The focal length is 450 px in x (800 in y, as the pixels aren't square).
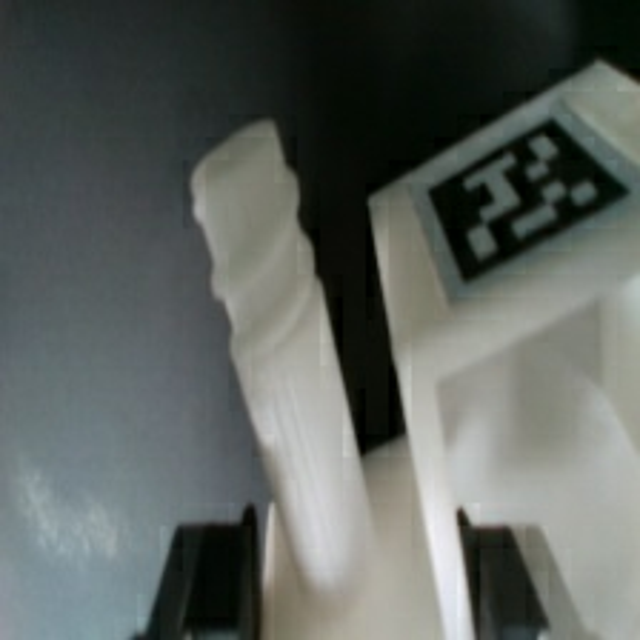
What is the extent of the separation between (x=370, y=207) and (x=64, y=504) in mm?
75

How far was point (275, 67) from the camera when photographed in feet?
0.26

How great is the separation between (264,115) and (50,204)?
0.04 metres

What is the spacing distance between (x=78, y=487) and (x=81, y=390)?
0.57 inches

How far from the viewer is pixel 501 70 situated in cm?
8.0

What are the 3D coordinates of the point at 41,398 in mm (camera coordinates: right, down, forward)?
(-57, 10, 92)

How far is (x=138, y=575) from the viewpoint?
10.5cm

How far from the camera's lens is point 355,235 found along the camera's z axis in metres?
0.09

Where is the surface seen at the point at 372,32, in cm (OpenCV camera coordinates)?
(0.8, -2.7, 7.8)

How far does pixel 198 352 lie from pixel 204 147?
0.02 meters

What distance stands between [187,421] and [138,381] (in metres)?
0.01

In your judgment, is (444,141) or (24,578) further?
(24,578)

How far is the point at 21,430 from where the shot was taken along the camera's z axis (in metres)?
0.09

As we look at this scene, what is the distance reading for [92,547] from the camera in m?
0.10

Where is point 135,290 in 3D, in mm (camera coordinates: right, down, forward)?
(-36, -3, 86)

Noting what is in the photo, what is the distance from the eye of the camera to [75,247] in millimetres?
83

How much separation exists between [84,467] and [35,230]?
0.100 ft

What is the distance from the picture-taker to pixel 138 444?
0.10 meters

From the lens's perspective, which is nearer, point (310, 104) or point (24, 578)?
point (310, 104)

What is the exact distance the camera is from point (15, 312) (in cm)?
8.7
